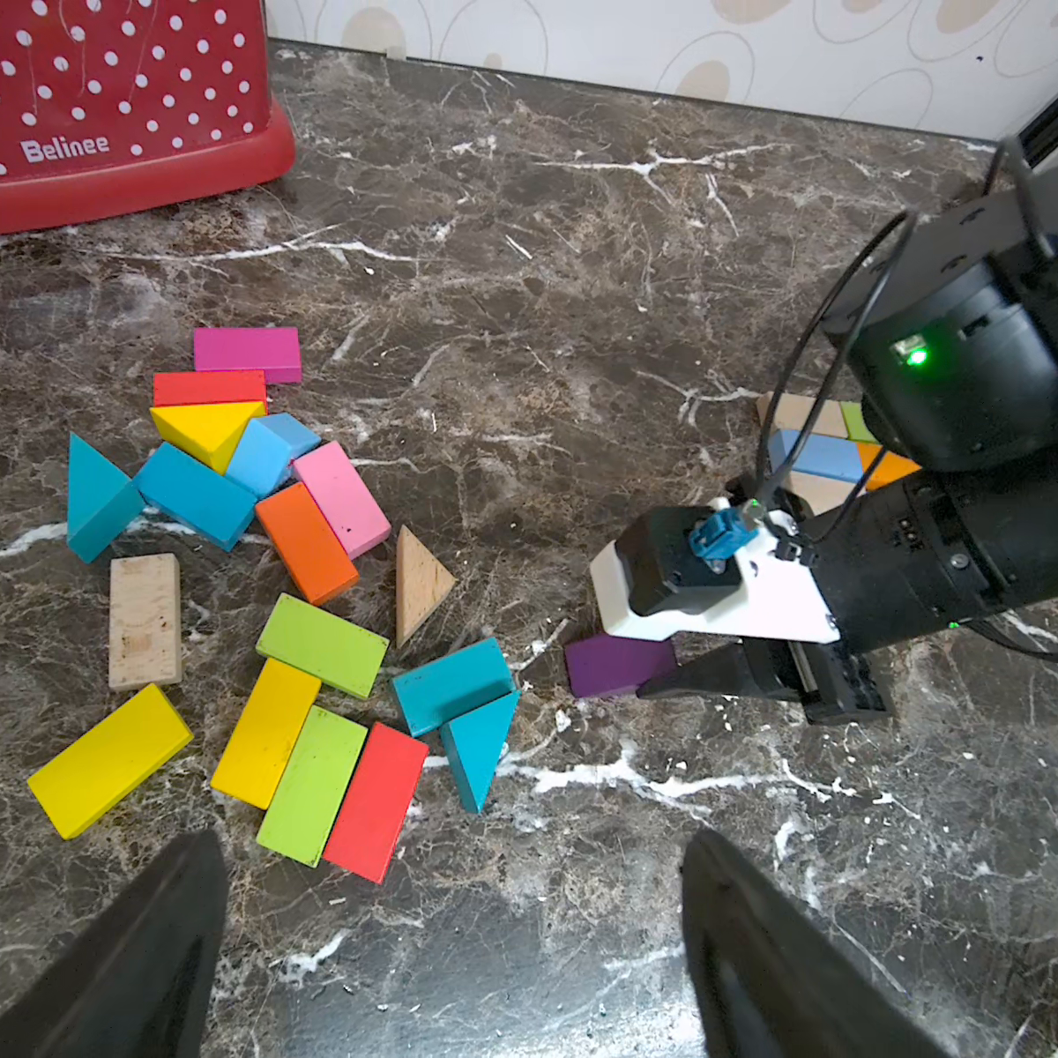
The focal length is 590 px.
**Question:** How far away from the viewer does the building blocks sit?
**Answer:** ~31.7 centimetres

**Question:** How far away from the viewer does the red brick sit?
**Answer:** ~27.8 centimetres

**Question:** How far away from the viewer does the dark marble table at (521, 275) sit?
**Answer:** ~44.0 centimetres

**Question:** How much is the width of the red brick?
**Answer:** ~3.0 centimetres

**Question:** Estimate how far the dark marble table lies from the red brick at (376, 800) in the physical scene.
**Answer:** ~34.9 centimetres

